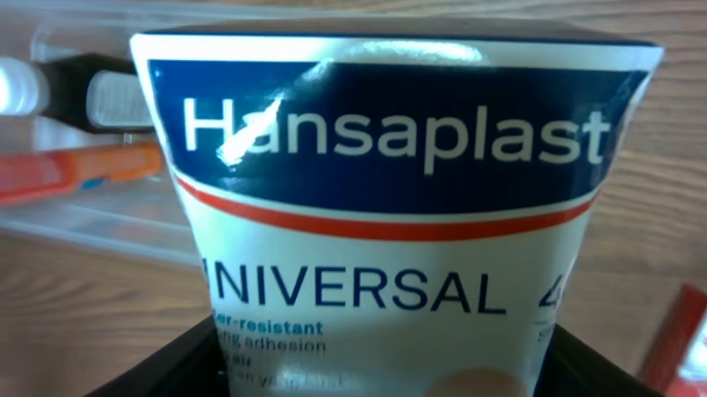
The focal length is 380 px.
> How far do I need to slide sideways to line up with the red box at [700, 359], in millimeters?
right by 198 millimeters
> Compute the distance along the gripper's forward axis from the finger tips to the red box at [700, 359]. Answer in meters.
0.095 meters
